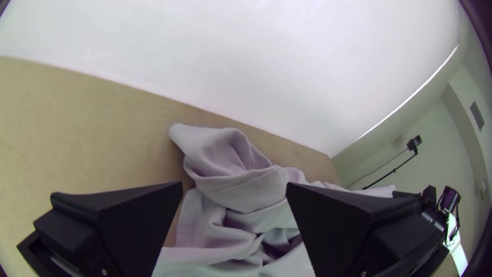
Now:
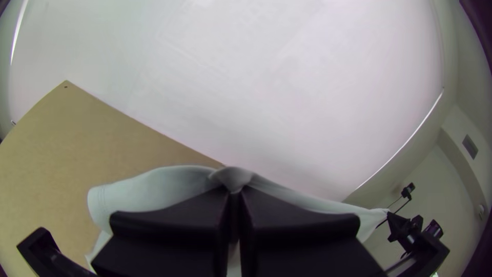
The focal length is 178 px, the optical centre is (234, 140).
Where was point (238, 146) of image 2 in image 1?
[190, 60]
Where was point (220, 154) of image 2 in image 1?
[159, 81]
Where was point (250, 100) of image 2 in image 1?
out of view
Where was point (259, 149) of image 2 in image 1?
[232, 64]
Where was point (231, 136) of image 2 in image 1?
[172, 40]
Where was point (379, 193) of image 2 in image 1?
[383, 140]
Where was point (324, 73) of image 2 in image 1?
out of view
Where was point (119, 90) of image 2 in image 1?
out of view
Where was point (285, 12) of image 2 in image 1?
out of view
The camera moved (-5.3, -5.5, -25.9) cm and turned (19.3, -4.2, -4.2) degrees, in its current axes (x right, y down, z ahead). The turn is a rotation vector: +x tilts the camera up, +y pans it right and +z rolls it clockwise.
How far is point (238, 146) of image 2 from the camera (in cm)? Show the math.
Same point in image 1: (190, 60)
Lens distortion: too large to triangulate
Depth by eye ≈ 53.8 cm
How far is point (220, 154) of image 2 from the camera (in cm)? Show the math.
Same point in image 1: (159, 81)
Lens distortion: too large to triangulate
Depth by eye ≈ 54.5 cm
